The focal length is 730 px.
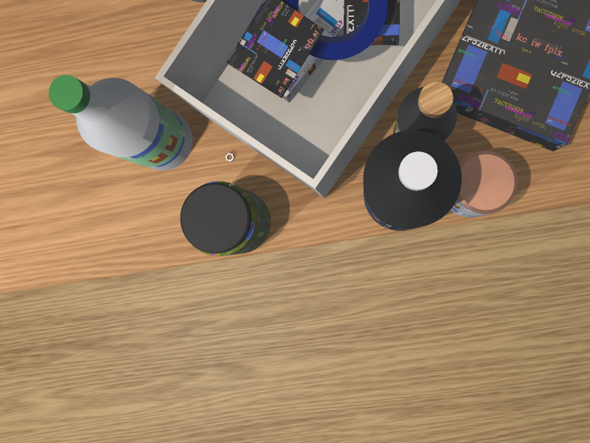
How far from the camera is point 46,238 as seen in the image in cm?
93.3

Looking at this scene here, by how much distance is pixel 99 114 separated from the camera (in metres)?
0.671

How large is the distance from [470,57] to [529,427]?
92.5 cm

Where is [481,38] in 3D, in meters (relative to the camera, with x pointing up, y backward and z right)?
(0.206, -0.827, 0.210)

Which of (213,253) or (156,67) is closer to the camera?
(213,253)

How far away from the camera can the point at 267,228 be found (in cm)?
87.6

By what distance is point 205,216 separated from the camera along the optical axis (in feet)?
2.492

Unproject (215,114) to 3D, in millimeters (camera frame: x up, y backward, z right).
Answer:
(109, -743, -80)

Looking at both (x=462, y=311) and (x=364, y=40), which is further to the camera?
(x=462, y=311)

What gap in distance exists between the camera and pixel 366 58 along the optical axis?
89.7cm

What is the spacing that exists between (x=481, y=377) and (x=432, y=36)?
859 mm

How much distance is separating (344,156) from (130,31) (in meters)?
0.341

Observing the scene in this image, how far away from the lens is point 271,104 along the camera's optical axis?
35.68 inches

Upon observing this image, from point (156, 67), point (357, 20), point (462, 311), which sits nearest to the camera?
point (357, 20)

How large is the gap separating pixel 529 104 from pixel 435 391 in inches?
32.65

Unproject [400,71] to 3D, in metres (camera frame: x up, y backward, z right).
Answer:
(0.156, -0.769, 0.110)

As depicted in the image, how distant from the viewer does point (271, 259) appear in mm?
1536

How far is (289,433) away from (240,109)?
0.844 metres

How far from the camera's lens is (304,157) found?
0.901 meters

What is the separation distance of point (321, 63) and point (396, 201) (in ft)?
1.081

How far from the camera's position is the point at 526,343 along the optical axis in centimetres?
148.3

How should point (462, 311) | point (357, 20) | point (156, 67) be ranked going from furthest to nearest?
point (462, 311) → point (156, 67) → point (357, 20)

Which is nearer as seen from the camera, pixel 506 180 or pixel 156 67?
pixel 506 180
